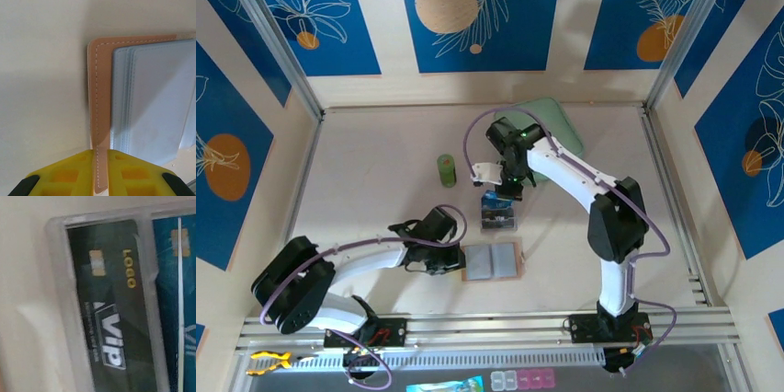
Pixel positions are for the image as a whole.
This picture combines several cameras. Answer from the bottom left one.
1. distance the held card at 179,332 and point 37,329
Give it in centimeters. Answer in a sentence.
The segment joining the held card at 179,332 and point 37,329 has a length of 8.3 centimeters.
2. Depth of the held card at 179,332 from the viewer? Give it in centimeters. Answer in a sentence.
From the lens, the held card at 179,332 is about 15.3 centimeters away.
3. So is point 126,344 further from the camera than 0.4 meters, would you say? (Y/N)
N.
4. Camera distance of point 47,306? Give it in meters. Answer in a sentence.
Point 47,306 has a depth from the camera of 0.203 meters.
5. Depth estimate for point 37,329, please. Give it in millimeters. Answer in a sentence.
In this image, the depth of point 37,329 is roughly 206 millimeters.
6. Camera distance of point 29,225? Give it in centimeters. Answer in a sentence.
The z-distance from the camera to point 29,225 is 19.7 centimeters.
